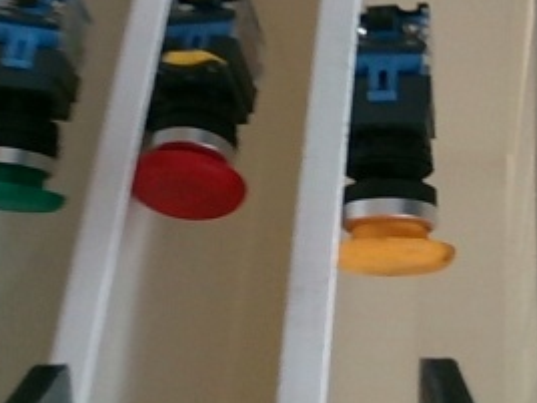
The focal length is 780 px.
| the red-capped button physical width | 1.3 inches |
